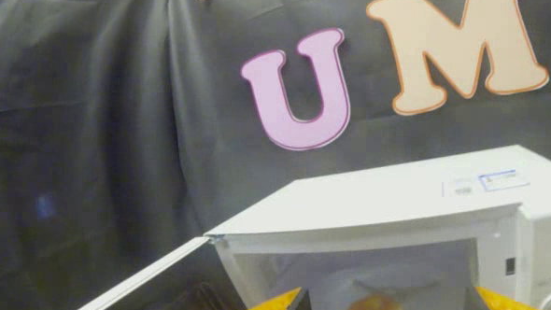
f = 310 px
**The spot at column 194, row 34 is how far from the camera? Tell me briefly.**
Looking through the camera, the spot at column 194, row 34 is about 868mm away.

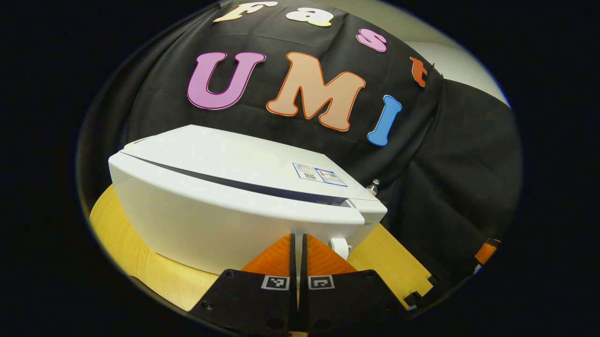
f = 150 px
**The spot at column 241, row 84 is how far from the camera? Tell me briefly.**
Looking through the camera, the spot at column 241, row 84 is about 418mm away.

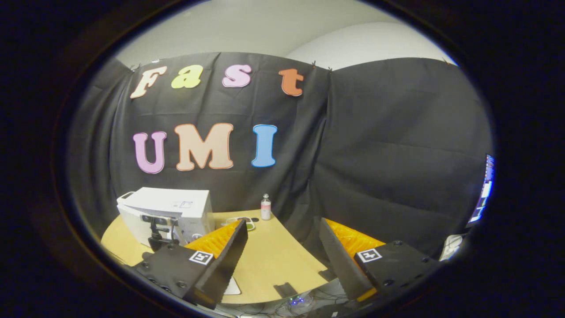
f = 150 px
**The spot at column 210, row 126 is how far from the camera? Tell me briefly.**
Looking through the camera, the spot at column 210, row 126 is about 743mm away.

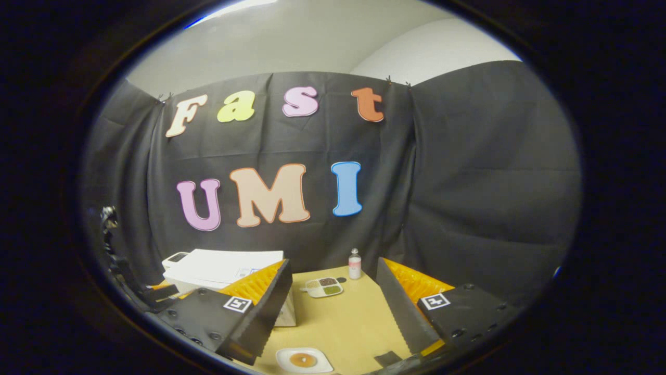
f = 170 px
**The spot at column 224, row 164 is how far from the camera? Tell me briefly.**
Looking through the camera, the spot at column 224, row 164 is about 671mm away.

